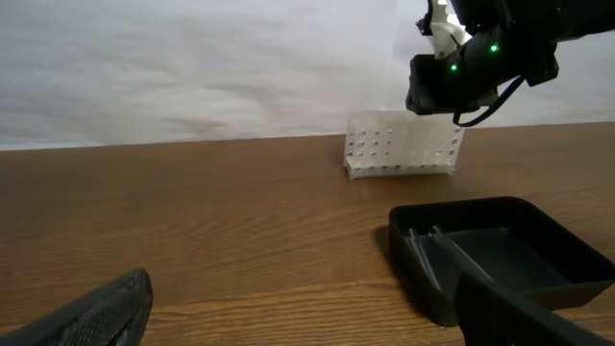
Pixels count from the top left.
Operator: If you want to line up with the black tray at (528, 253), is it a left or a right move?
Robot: right
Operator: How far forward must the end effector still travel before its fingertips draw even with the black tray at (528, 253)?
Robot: roughly 214 mm
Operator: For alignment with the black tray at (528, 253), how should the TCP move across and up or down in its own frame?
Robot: right by 256 mm, then down by 165 mm
